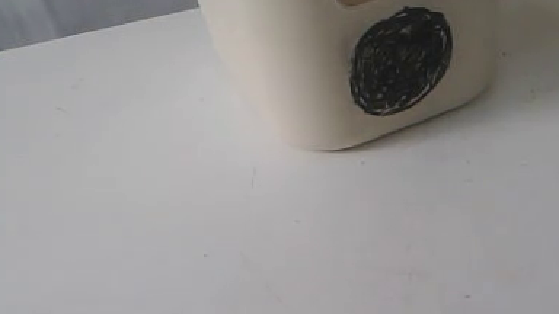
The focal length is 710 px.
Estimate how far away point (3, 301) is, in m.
0.406
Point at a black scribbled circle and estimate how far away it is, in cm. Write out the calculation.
Pixel: (401, 61)
Opposite edges: (351, 88), (450, 34)
Size in pixels = sqrt((450 - 351)**2 + (88 - 34)**2) = 113 px
True size ~ 6.9 cm
Distance = focal length * true size / size in pixels = 710 * 6.9 / 113 = 43.4 cm
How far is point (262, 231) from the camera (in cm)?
41.7
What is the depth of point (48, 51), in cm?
69.0
